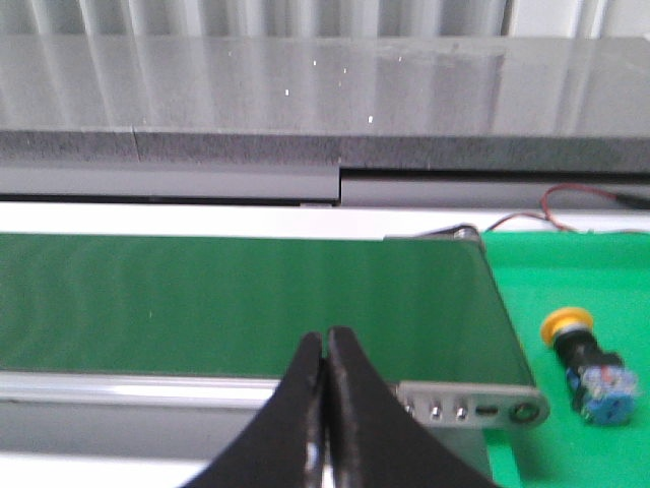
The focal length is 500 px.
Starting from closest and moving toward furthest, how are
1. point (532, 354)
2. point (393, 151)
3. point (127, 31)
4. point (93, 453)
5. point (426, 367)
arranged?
point (426, 367) < point (93, 453) < point (532, 354) < point (393, 151) < point (127, 31)

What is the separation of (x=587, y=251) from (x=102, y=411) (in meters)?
0.430

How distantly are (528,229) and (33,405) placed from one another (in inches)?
18.77

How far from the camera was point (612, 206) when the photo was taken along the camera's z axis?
23.18 inches

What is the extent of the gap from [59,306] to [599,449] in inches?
14.21

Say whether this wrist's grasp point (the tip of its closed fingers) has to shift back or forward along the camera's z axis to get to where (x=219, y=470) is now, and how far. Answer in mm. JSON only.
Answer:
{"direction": "back", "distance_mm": 53}

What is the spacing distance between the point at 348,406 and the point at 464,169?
0.515m

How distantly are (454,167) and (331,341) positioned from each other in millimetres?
486

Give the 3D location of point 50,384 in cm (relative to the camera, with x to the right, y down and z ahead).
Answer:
(-15.6, 8.8, 29.0)

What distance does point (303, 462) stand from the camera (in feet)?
0.214

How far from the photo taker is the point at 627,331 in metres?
0.409

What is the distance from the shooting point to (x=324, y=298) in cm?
34.2

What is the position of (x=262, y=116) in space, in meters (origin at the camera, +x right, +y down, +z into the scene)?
(-0.071, -0.139, 0.603)

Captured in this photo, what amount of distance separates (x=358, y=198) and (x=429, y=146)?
108 millimetres

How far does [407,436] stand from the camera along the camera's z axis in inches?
2.81

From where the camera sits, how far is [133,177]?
0.604 meters

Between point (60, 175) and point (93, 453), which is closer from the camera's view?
point (93, 453)

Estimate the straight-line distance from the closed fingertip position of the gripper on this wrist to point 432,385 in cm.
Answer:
17.6

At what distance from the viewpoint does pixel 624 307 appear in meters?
0.435

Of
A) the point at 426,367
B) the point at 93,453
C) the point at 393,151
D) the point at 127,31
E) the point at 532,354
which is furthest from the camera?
the point at 127,31

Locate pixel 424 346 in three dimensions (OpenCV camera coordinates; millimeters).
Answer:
(62, 69, 302)

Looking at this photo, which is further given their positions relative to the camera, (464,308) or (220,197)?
(220,197)

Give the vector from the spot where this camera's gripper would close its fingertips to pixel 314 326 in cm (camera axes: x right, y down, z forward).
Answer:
(-0.8, 2.8, 20.2)

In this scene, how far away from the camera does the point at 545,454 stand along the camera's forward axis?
0.313 m

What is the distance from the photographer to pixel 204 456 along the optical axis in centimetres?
32.0

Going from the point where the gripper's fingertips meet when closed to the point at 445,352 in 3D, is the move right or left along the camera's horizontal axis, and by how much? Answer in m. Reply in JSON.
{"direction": "right", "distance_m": 0.070}

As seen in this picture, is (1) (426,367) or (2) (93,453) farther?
(2) (93,453)
